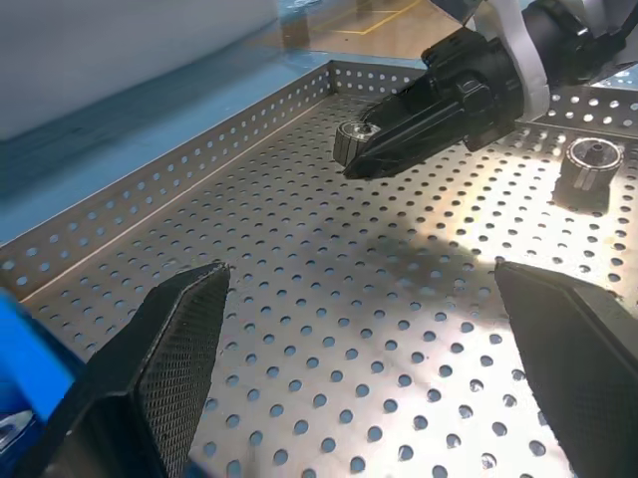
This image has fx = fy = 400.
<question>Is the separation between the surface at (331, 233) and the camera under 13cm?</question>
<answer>No</answer>
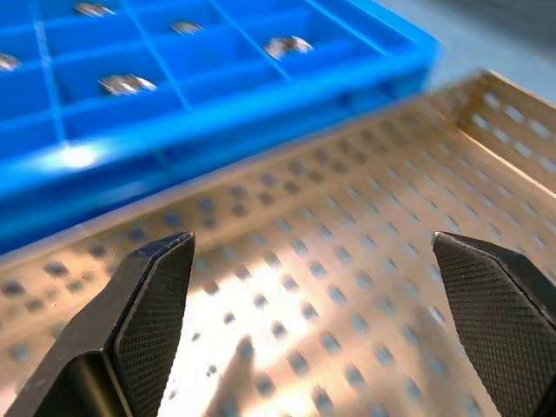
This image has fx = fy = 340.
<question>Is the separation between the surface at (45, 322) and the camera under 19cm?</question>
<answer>Yes</answer>
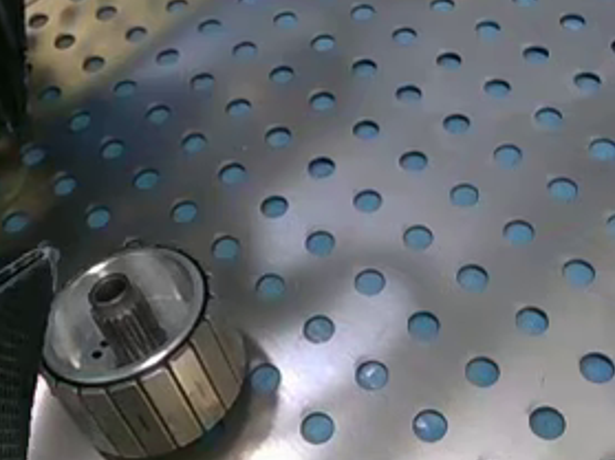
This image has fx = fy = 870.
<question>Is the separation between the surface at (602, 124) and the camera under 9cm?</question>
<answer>No</answer>
